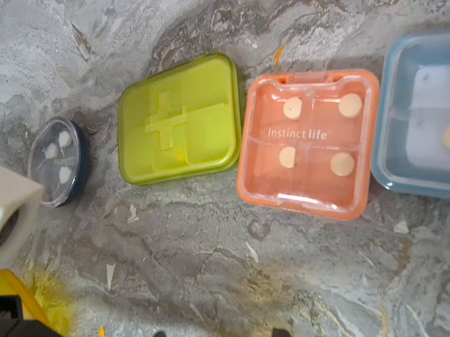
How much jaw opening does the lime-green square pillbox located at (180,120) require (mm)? 69 mm
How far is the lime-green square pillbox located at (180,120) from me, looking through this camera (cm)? 20.7 cm
